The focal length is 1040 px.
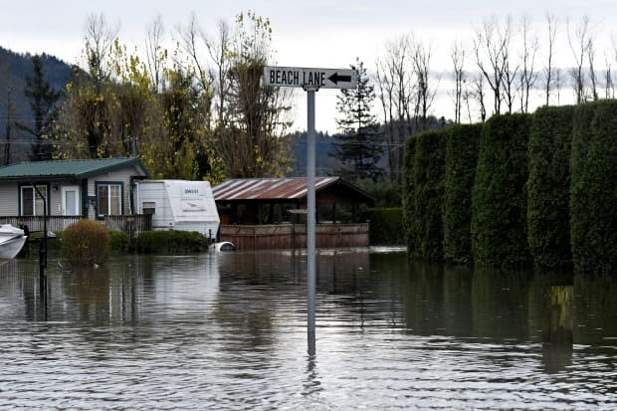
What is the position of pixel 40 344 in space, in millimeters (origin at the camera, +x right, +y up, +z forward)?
(-3512, -1824, 13656)

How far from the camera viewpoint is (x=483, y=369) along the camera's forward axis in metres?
11.4

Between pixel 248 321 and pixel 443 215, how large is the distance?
19.1 metres

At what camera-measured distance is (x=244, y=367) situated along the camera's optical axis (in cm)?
1164

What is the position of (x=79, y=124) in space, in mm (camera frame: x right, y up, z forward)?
(-13594, 4777, 61812)

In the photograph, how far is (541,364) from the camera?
11.7 meters

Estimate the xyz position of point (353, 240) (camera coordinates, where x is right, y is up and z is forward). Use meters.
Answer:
(2.36, -1.81, 54.28)

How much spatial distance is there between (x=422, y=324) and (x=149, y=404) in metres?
6.82

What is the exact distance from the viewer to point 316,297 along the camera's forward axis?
68.4ft

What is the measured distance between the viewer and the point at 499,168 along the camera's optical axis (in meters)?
31.0

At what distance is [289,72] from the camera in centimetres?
1152

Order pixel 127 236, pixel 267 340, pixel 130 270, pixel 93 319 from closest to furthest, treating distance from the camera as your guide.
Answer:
pixel 267 340 → pixel 93 319 → pixel 130 270 → pixel 127 236

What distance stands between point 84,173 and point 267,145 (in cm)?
1879

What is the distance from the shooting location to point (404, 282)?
2522 centimetres

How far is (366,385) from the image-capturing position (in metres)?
10.6

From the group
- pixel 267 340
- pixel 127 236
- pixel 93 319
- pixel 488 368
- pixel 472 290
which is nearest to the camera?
pixel 488 368

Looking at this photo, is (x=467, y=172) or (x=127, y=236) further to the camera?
(x=127, y=236)

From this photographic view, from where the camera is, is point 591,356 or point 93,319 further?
point 93,319

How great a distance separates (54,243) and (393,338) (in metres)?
30.3

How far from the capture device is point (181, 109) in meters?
66.9

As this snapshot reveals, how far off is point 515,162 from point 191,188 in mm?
22629

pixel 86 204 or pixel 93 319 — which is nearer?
pixel 93 319

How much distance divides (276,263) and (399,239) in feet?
84.8
